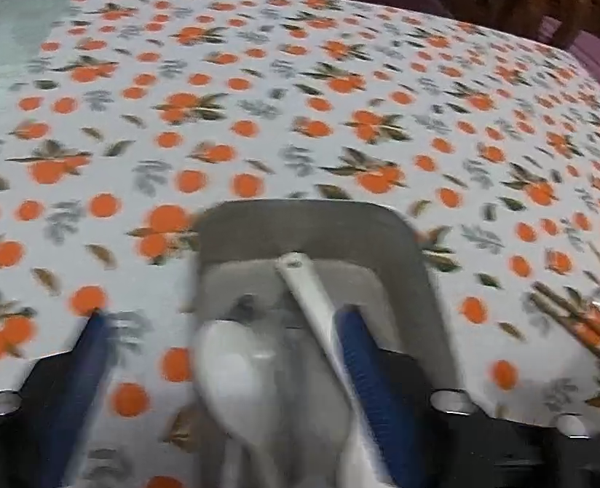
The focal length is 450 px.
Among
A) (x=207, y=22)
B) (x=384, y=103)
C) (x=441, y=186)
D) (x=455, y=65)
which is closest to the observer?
(x=441, y=186)

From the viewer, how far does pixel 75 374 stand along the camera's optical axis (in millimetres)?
86

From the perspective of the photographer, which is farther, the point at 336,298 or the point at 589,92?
the point at 589,92

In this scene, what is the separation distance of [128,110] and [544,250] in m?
0.372

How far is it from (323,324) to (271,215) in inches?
2.63

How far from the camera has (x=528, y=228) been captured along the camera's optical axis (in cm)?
35.0

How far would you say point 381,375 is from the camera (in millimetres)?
96

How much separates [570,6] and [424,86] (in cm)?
58.2

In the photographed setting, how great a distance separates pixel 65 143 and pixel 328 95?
9.61 inches

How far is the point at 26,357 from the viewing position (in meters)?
0.207

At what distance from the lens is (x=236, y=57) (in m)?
0.428

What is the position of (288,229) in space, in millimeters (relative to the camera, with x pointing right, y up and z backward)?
(-6, 8, -257)

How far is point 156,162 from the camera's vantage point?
0.316 meters

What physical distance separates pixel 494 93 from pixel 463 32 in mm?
179

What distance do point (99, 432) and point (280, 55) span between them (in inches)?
15.52

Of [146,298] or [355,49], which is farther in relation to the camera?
[355,49]

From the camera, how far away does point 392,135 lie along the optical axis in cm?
39.1

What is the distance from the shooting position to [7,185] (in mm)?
274

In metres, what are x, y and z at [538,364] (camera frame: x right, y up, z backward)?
(0.166, -0.085, -0.270)

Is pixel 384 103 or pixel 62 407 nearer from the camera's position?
pixel 62 407

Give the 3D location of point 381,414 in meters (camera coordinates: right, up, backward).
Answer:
(0.018, -0.036, -0.089)

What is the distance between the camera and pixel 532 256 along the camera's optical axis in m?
0.331

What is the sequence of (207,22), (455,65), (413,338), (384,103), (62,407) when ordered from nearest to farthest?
(62,407), (413,338), (384,103), (207,22), (455,65)
